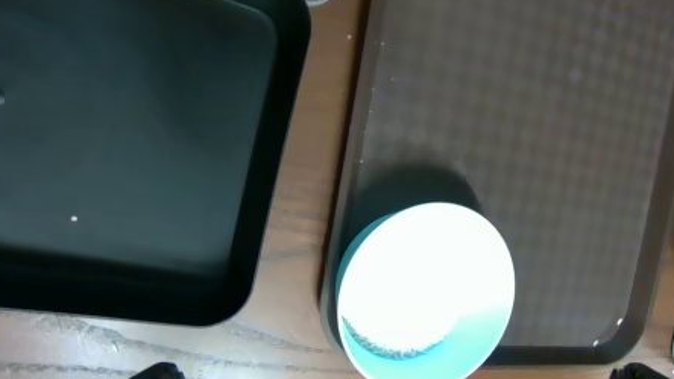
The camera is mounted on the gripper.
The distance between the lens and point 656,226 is 397 mm.
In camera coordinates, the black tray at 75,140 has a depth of 273 mm.
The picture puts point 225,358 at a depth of 305 mm.
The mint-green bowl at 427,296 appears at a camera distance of 328 mm.
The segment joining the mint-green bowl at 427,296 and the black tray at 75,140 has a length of 225 mm.
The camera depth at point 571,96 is 365 mm.
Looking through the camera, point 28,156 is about 268 mm away.
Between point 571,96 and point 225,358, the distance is 310 mm.
